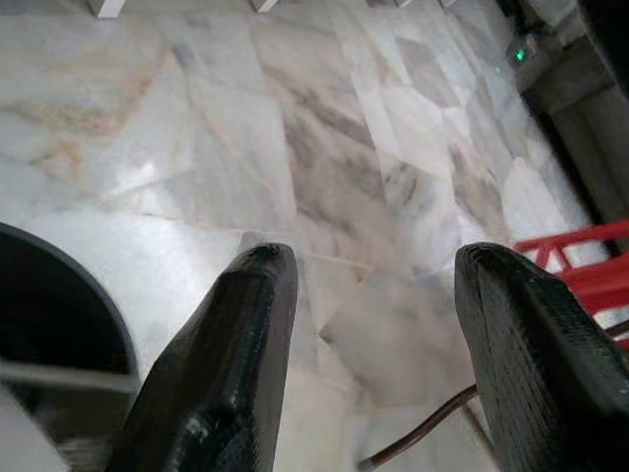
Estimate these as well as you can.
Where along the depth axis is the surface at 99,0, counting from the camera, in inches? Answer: 33.3
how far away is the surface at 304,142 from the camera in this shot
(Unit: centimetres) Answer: 108.8
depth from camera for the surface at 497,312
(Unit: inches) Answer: 3.0
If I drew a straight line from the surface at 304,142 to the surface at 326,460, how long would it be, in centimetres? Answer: 67.0
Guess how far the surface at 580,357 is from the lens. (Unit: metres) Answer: 0.059
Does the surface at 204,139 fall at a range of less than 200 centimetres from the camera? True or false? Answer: true
